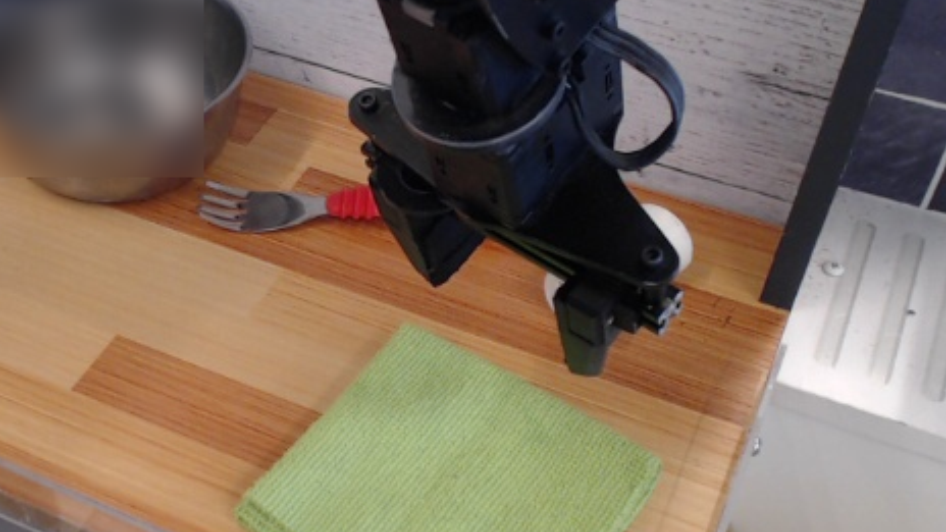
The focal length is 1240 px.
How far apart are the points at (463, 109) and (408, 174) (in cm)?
7.1
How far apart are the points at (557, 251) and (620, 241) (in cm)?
1.5
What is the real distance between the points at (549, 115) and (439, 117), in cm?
2.4
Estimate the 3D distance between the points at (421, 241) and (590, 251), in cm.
6.9
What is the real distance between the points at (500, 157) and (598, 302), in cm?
5.2
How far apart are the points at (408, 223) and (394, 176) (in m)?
0.01
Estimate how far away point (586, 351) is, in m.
0.33
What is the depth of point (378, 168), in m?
0.35
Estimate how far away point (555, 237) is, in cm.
30.7
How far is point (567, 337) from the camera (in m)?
0.33
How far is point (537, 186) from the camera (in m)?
0.30
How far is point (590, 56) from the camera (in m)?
0.29
